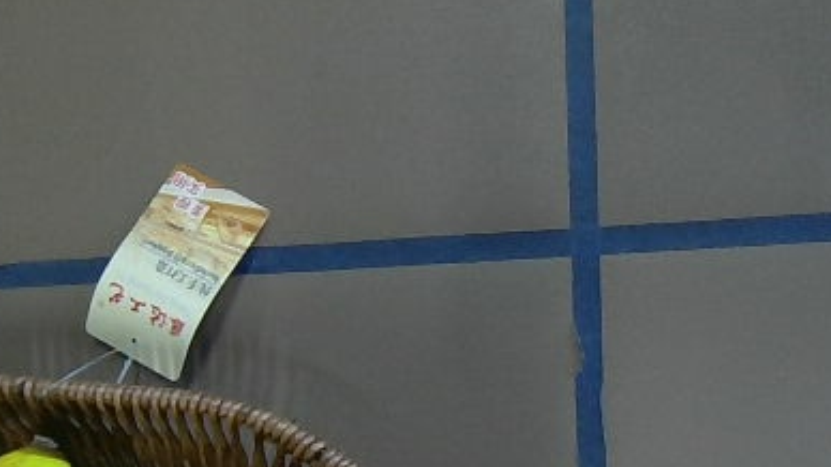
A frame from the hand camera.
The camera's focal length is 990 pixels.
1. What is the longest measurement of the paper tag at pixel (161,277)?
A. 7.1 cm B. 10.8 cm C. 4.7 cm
A
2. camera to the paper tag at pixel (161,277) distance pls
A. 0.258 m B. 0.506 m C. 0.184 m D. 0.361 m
D
